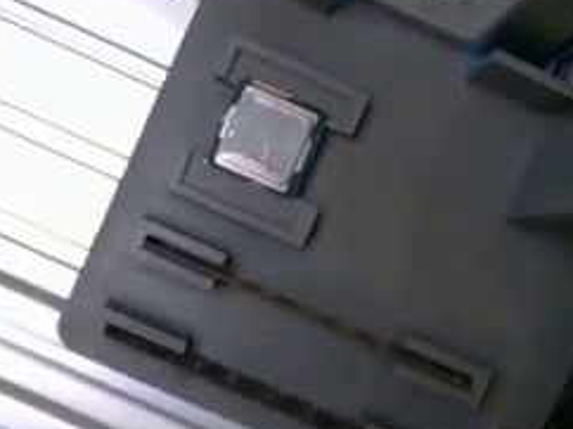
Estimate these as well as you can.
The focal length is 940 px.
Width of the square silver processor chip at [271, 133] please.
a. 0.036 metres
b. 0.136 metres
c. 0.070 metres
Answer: a
